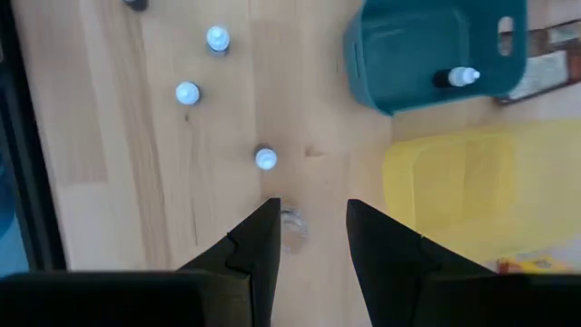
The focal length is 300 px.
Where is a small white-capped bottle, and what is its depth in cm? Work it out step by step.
Pixel: (216, 35)
Endpoints: (206, 40), (229, 40)
Span in the image = 229 - 206 = 23 px
Actual span ≈ 1.8 cm
Distance = focal length · actual span / span in the image = 300 · 1.8 / 23 = 23.5 cm
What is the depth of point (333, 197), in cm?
31.5
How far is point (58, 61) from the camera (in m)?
0.248
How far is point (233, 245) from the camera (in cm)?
6.9
